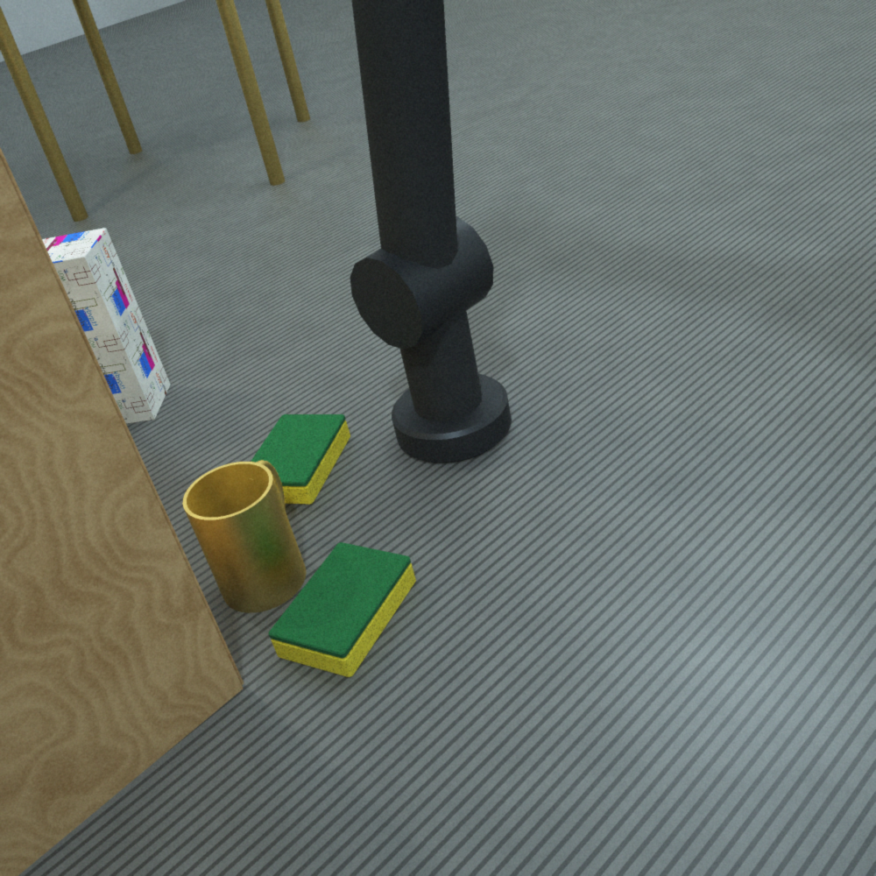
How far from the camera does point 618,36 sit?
2.10m

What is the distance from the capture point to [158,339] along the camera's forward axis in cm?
126.4

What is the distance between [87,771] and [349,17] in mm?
2706

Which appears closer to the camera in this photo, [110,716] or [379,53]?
[110,716]

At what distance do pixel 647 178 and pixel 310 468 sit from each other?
78.4 centimetres

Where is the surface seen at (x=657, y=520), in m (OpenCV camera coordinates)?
(0.185, 0.070, 0.793)

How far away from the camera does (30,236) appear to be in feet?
1.68

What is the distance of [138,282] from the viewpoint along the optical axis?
144.3 centimetres

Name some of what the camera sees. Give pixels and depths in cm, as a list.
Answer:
- sponge [343,609]: 73.6 cm

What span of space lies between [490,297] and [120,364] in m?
0.45

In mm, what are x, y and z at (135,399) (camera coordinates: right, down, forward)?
(-345, -44, 1074)

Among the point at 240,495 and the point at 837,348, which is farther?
the point at 837,348

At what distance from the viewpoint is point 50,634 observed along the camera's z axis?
23.31 inches

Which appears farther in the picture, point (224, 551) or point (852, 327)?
point (852, 327)

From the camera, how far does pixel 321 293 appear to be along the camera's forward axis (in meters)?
1.29

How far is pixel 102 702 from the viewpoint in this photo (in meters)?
0.64

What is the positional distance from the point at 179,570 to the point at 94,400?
0.470ft

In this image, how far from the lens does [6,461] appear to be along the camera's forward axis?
539 mm
